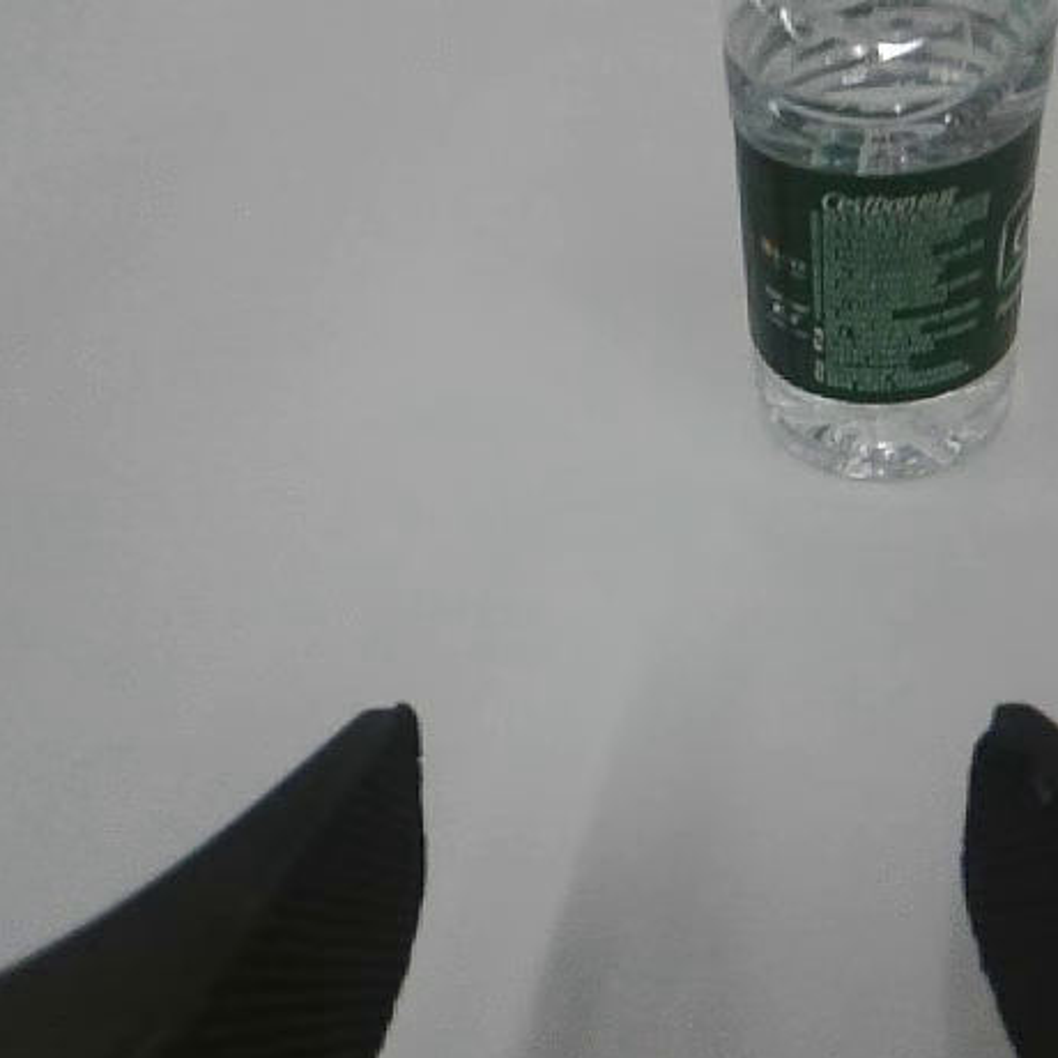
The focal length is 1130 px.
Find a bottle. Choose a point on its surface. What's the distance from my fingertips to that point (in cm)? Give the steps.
Where the fingertips would meet: pixel (686, 746), depth ≈ 12.1 cm
Bottle: pixel (884, 113), depth ≈ 19.0 cm
Forward = object depth - fingertip depth = 19.0 - 12.1 = 6.9 cm
Right of the fingertips ≈ 3.3 cm
Down from the fingertips ≈ -9.2 cm
Total distance = √(forward² + right² + down²) = √(6.9² + 3.3² + (-9.2)²) = 12.0 cm
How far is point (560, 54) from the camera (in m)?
0.417
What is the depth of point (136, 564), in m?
0.260
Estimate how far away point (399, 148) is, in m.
0.381
